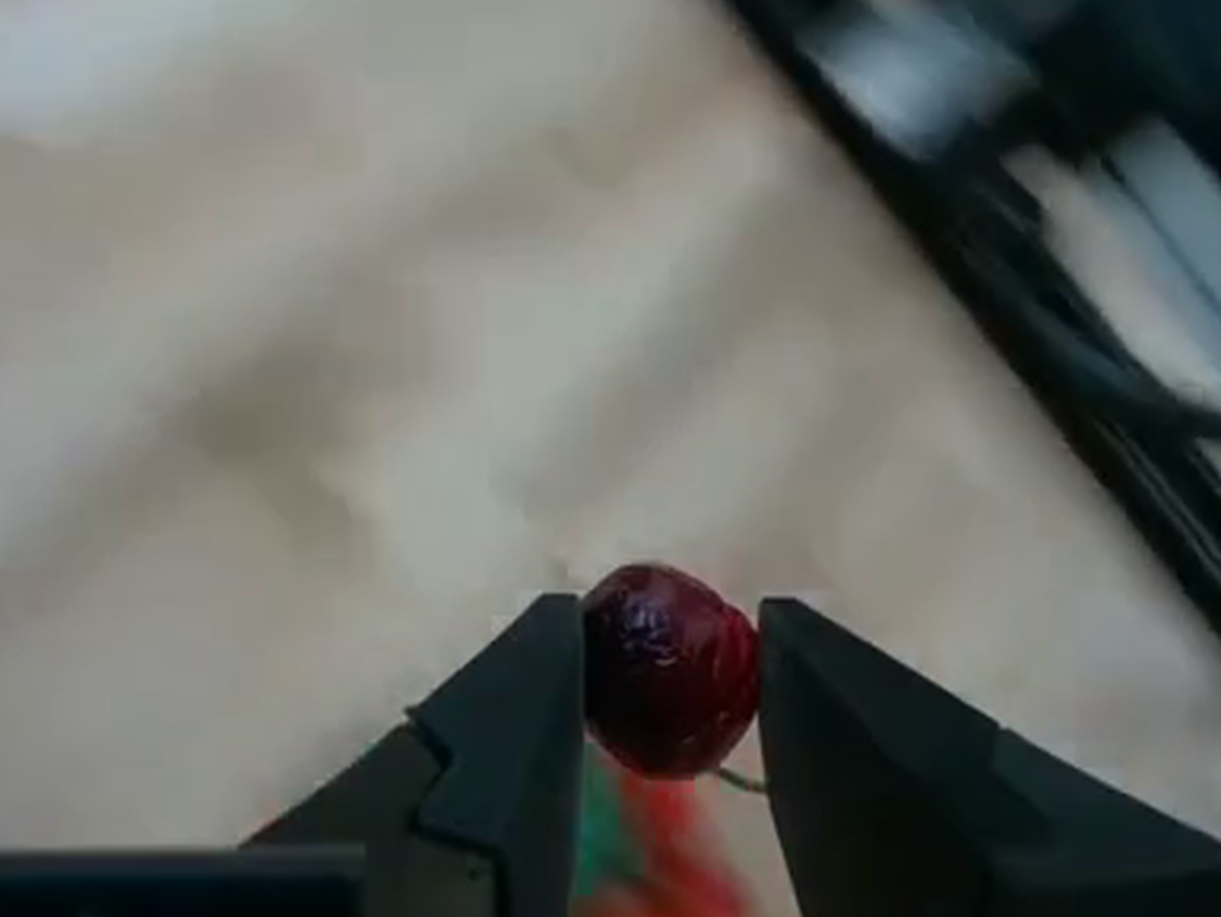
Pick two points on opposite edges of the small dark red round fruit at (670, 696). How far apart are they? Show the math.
Real size ≈ 2.3 cm
Opposite edges: (670, 566), (670, 778)
Apparent size = 778 - 566 = 212 px
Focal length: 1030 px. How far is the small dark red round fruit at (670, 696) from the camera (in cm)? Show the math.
Depth = focal length * real size / apparent size = 1030 * 2.3 / 212 = 11.2 cm
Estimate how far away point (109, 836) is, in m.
0.26
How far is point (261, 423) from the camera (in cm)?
30.9
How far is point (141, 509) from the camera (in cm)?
28.3
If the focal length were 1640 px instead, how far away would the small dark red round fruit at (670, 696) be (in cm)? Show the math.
Depth = focal length * real size / apparent size = 1640 * 2.3 / 212 = 17.8 cm
